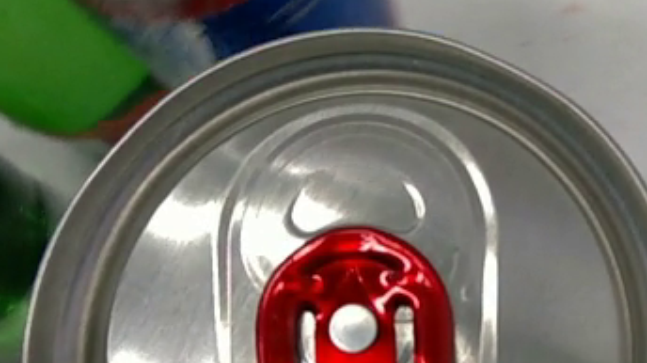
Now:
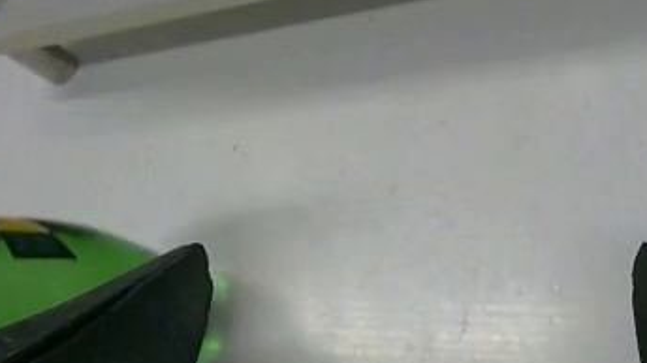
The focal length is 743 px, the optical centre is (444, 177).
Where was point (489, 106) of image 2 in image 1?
out of view
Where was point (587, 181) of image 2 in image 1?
out of view
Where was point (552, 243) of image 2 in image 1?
out of view
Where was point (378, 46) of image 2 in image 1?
out of view
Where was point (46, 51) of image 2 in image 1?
out of view
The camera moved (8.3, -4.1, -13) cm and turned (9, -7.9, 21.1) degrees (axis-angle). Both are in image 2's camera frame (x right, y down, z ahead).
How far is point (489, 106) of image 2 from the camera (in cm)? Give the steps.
In image 1: out of view, so can't triangulate
Estimated depth ≈ 36.7 cm
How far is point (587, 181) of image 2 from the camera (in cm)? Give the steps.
In image 1: out of view, so can't triangulate
Estimated depth ≈ 33.5 cm
